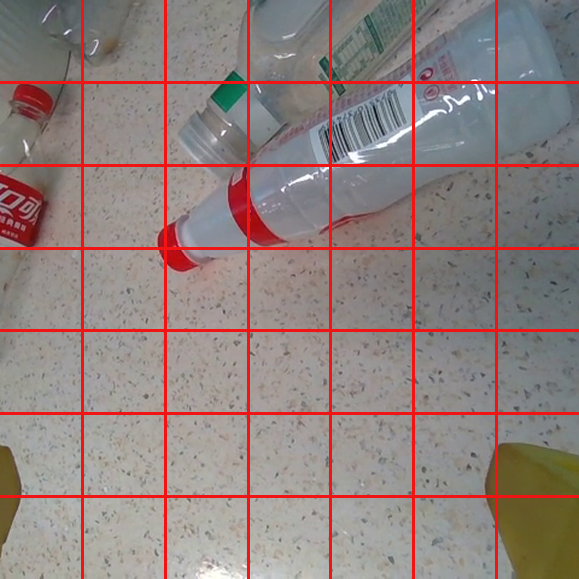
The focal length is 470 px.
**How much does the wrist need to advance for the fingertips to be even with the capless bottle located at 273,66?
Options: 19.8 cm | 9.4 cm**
19.8 cm

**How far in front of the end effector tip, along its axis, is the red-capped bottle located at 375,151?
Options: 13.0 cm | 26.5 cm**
13.0 cm

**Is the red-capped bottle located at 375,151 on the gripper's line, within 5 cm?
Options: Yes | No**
No

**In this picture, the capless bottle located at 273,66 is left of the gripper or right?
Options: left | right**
right

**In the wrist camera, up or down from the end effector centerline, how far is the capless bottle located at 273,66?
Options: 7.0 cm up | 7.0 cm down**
7.0 cm up

